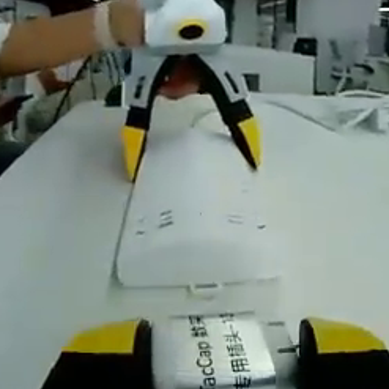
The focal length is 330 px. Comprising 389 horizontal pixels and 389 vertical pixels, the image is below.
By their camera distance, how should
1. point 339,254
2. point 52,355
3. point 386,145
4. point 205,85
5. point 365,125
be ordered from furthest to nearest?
point 365,125
point 386,145
point 205,85
point 339,254
point 52,355

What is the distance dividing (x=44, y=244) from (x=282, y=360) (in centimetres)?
18.6

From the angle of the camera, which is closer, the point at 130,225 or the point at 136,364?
the point at 136,364

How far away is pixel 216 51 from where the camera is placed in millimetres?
325

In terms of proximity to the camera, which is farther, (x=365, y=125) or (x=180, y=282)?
(x=365, y=125)

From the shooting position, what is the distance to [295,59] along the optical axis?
205.9cm

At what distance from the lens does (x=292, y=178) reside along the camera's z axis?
308 mm

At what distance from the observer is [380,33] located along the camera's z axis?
11.133 feet

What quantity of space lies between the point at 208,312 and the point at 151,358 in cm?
7.7

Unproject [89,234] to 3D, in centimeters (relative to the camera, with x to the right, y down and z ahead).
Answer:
(-7.7, 2.9, 23.3)

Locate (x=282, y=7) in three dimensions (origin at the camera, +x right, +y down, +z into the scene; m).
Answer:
(1.429, -3.152, 4.813)

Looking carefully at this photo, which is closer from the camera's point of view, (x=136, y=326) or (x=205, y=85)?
(x=136, y=326)

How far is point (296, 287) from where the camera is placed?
177 millimetres

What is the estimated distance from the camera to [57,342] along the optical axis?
0.145 metres

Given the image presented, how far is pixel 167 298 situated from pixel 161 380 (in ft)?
0.304

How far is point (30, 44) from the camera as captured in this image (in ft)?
1.311

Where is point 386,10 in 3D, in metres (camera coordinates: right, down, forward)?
(3.257, -3.187, 4.390)

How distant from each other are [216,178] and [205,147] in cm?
6.9

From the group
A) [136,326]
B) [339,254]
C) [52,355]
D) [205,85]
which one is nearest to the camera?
[136,326]

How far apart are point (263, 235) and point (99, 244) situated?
0.364ft

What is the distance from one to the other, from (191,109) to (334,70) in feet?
12.514

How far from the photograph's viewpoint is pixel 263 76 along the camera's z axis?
212.3 cm

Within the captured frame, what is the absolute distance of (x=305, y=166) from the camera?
1.102ft
